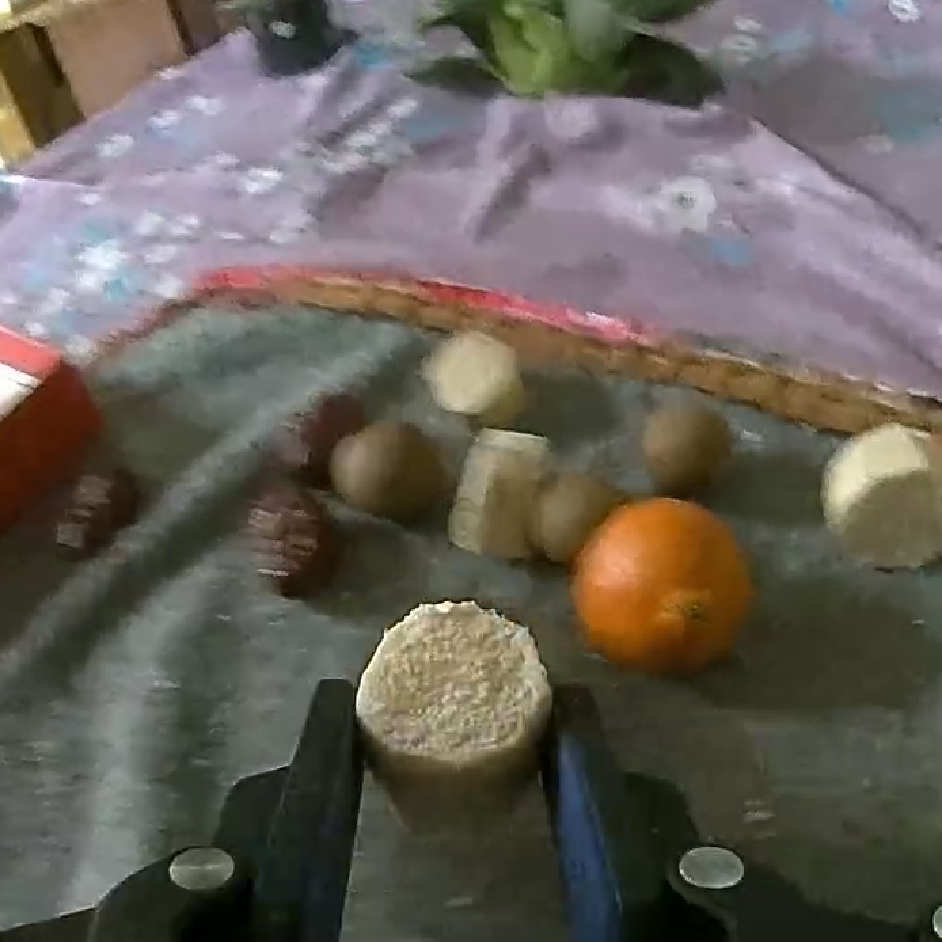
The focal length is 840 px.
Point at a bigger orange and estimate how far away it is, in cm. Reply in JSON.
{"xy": [658, 577], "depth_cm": 14.9}
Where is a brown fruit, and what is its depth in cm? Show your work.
Location: (688, 436)
Opposite edges: (642, 448), (730, 448)
Span in pixels = 730 − 642 = 88 px
True span ≈ 2.1 cm
Distance = focal length × true span ÷ span in pixels = 840 × 2.1 ÷ 88 = 20.0 cm
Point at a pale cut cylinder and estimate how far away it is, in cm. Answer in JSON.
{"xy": [892, 492], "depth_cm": 15.8}
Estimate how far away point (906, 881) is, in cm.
12.5
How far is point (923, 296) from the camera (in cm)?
22.3
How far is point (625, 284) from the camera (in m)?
0.25
